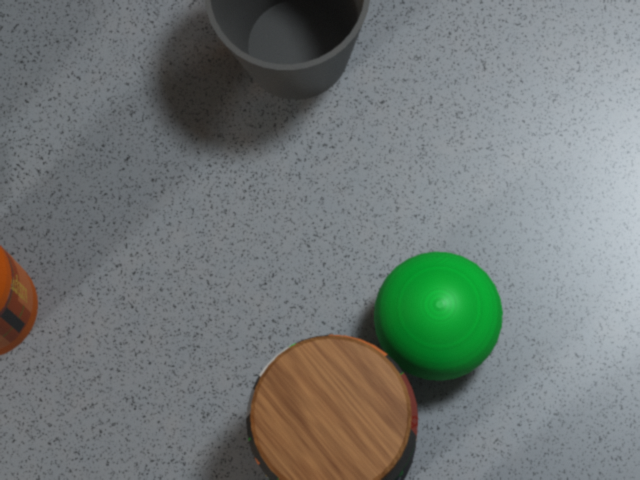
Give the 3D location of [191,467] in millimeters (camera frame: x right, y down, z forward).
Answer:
(-68, 120, 1023)

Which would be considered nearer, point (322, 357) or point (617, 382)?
point (322, 357)

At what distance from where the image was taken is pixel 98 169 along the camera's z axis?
1.059 metres

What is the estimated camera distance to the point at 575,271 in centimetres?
103.8

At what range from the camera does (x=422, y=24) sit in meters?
1.070

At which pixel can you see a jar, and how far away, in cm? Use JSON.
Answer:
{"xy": [332, 413], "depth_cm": 92.3}

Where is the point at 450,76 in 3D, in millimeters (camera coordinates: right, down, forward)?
(72, -90, 1063)

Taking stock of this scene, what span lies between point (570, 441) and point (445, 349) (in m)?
0.098

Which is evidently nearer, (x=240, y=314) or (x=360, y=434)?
(x=360, y=434)

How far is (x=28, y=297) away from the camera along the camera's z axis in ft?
3.336

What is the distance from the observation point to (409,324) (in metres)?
0.972

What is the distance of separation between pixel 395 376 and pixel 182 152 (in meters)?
0.208

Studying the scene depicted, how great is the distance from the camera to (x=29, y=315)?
102.6 cm

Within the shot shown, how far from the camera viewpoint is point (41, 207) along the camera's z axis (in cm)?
105.6

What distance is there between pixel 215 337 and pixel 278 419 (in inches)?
4.89

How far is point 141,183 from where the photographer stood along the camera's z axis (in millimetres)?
1057
